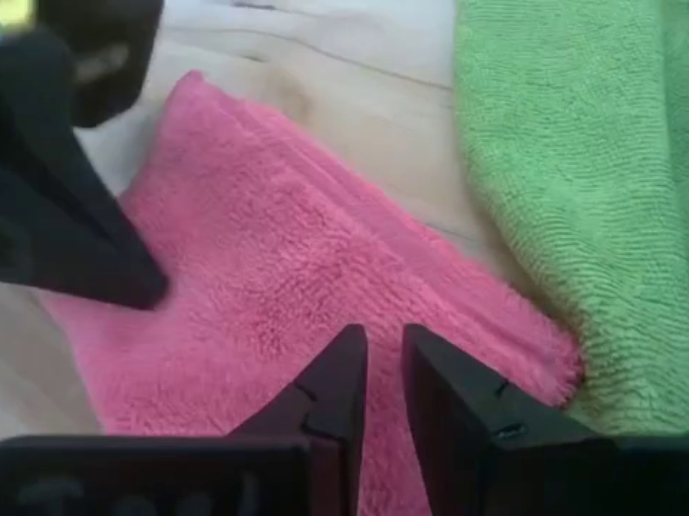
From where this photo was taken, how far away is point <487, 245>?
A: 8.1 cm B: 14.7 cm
B: 14.7 cm
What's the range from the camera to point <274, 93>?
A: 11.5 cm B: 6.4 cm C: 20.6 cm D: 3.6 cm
C: 20.6 cm
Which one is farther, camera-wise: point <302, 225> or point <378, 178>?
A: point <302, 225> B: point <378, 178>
B: point <378, 178>
